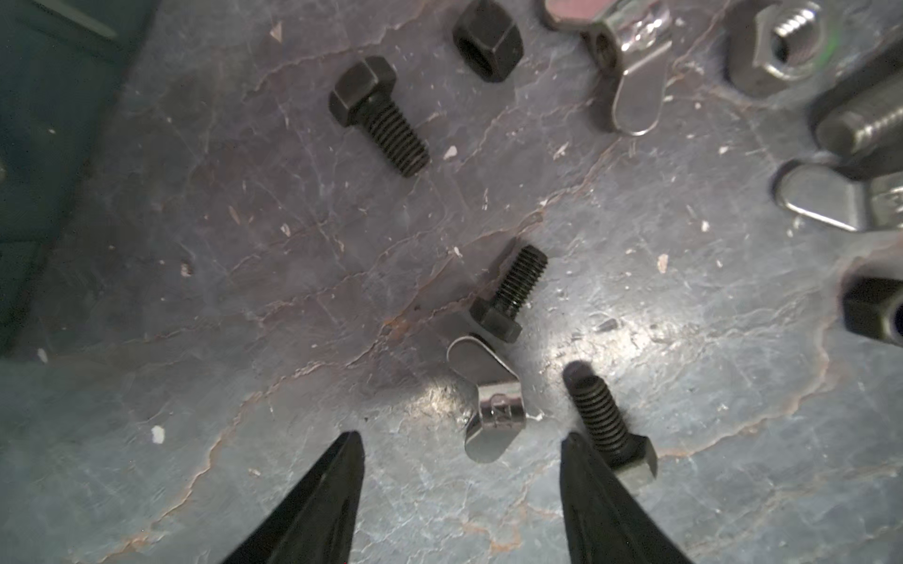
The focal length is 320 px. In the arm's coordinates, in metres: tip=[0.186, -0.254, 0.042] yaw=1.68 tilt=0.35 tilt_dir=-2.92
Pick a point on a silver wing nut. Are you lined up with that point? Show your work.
Silver wing nut: at (493, 415)
Where the gripper would land: (457, 393)
Error right in the image ~ 0.014 m
Error up in the image ~ -0.004 m
Image right, in the arm's axes = (cos(yaw), sin(yaw)) = (cos(1.68), sin(1.68)) = (-0.109, 0.994)
Image up, in the arm's axes = (-sin(yaw), cos(yaw)) = (-0.994, -0.109)
Move = error right * image right + error up * image up = 0.014 * (-0.109, 0.994) + (-0.004) * (-0.994, -0.109) = (0.002, 0.014) m
Target = tip + move = (0.186, -0.254) + (0.002, 0.014) = (0.188, -0.240) m
Distance to move = sqrt(0.002**2 + 0.014**2) = 0.014 m
Lined up (within 0.02 m)? 0.014 < 0.02, so yes
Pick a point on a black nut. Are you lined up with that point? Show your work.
Black nut: at (488, 46)
Where the gripper would land: (457, 393)
Error right in the image ~ 0.010 m
Error up in the image ~ 0.113 m
Image right, in the arm's axes = (cos(yaw), sin(yaw)) = (cos(1.68), sin(1.68)) = (-0.109, 0.994)
Image up, in the arm's axes = (-sin(yaw), cos(yaw)) = (-0.994, -0.109)
Move = error right * image right + error up * image up = 0.010 * (-0.109, 0.994) + 0.113 * (-0.994, -0.109) = (-0.113, -0.002) m
Target = tip + move = (0.186, -0.254) + (-0.113, -0.002) = (0.073, -0.256) m
Distance to move = sqrt((-0.113)**2 + (-0.002)**2) = 0.113 m
Lined up (within 0.02 m)? 0.113 >= 0.02, so no
